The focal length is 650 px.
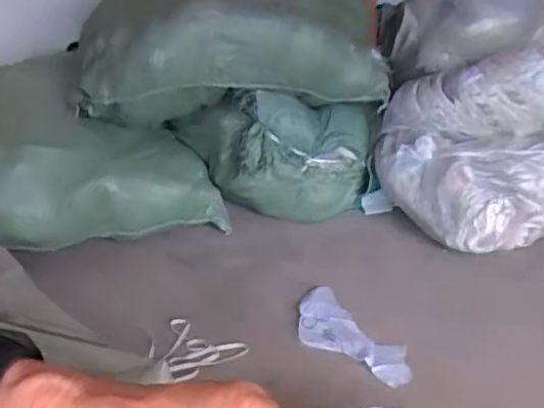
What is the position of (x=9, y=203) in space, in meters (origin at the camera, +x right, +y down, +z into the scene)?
(-0.595, -0.001, 1.456)

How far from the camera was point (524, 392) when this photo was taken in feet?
3.598

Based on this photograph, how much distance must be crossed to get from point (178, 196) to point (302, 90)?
16.46 inches

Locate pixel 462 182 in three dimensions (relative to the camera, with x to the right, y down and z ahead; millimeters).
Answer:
(442, -49, 1506)

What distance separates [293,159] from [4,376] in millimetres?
1401

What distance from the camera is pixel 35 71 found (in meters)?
1.786

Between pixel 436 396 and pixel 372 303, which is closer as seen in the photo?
pixel 436 396

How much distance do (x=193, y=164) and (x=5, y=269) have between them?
73.2cm

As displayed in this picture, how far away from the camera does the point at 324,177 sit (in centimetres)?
163.5

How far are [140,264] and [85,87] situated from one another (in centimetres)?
45.2

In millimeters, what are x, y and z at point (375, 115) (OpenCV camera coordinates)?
(293, -251, 1835)

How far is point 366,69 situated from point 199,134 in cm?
45.1

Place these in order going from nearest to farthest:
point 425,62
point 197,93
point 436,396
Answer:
1. point 436,396
2. point 197,93
3. point 425,62

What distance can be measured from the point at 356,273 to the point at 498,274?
0.372m

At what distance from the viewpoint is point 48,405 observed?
0.835 feet

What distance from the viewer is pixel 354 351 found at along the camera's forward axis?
1189mm

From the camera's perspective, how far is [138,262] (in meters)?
1.484

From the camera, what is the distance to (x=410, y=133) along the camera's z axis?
64.41 inches

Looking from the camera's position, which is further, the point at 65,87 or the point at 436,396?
the point at 65,87

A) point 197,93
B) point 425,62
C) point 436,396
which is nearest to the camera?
point 436,396

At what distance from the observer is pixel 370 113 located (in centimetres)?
184.3

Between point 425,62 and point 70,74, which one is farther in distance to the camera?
point 425,62

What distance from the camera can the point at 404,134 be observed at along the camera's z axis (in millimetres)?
1725
